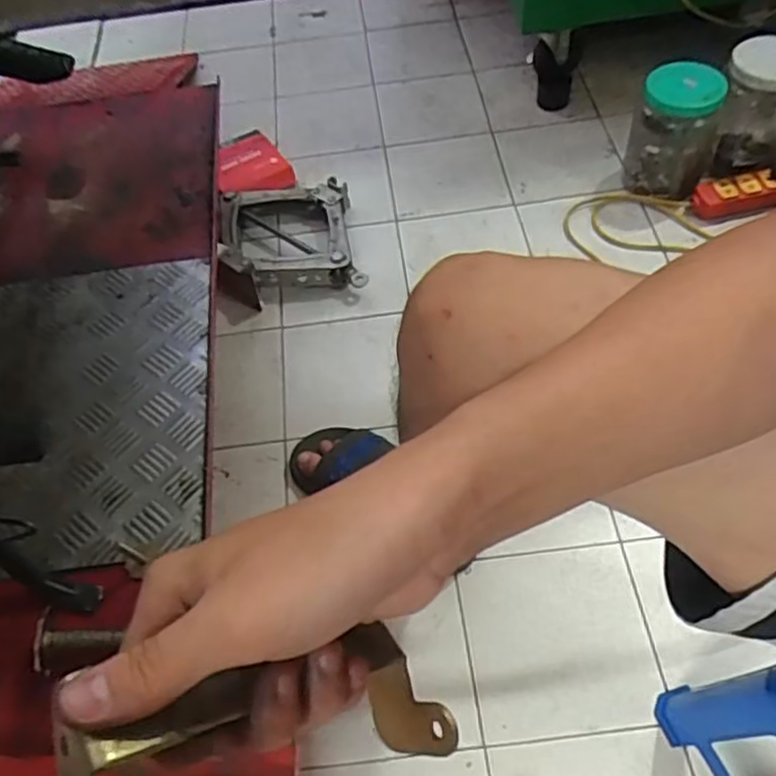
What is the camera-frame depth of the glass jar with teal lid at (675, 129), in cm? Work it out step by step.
Edge pixels: (692, 60), (656, 196)
Physical span across the line of sight ≈ 22.2 cm
Apparent span = √((692 - 656)² + (196 - 60)²) = 141 px
Focal length ≈ 680 px
Depth = focal length × physical span / apparent span = 680 × 22.2 / 141 = 107.1 cm
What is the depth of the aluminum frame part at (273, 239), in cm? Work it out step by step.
Edge pixels: (221, 232), (348, 232)
Physical span across the line of sight ≈ 20.5 cm
Apparent span = 348 - 221 = 127 px
Depth = focal length × physical span / apparent span = 680 × 20.5 / 127 = 109.8 cm
